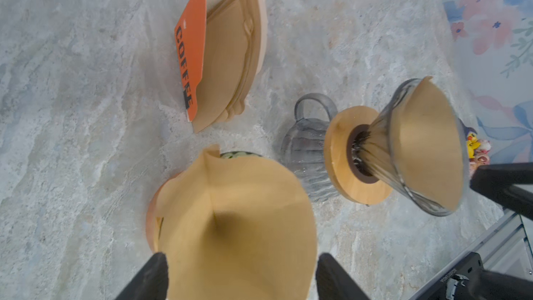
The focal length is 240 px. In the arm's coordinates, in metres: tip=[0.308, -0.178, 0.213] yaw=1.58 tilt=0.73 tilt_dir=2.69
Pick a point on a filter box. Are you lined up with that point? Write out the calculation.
Filter box: pixel (193, 35)
Going straight down, the gripper lands at: (200, 225)
Error right in the picture ~ 0.000 m
Error up in the picture ~ 0.162 m
Picture right, in the arm's axes = (cos(yaw), sin(yaw)) = (cos(1.58), sin(1.58)) = (-0.009, 1.000)
Picture up, in the arm's axes = (-sin(yaw), cos(yaw)) = (-1.000, -0.009)
Move = error right * picture right + error up * picture up = 0.000 * (-0.009, 1.000) + 0.162 * (-1.000, -0.009) = (-0.162, -0.001) m
Target = tip + move = (0.308, -0.178) + (-0.162, -0.001) = (0.146, -0.179) m
Length of the move = sqrt((-0.162)**2 + (-0.001)**2) = 0.162 m
Lined up (within 0.02 m)? 0.162 >= 0.02, so no
